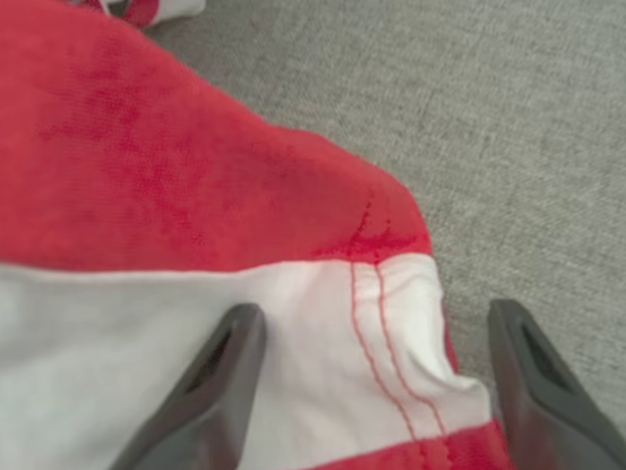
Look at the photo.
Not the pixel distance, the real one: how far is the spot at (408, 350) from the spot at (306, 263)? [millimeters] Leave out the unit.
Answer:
27
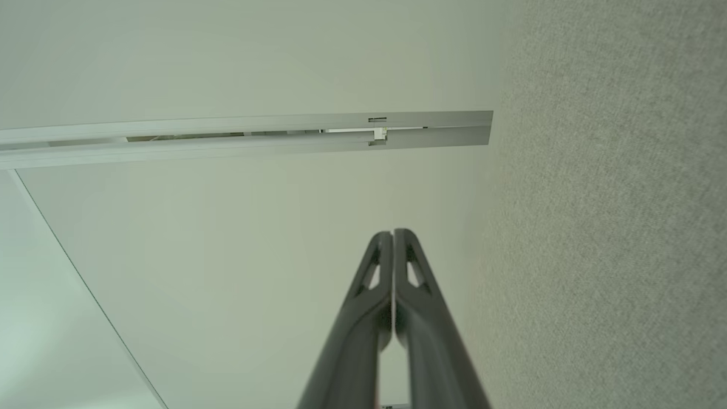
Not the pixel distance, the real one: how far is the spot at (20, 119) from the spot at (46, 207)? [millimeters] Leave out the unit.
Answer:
181
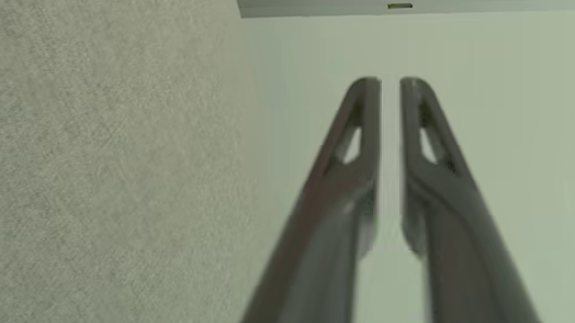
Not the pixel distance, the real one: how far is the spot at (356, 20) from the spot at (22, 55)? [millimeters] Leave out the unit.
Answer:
603
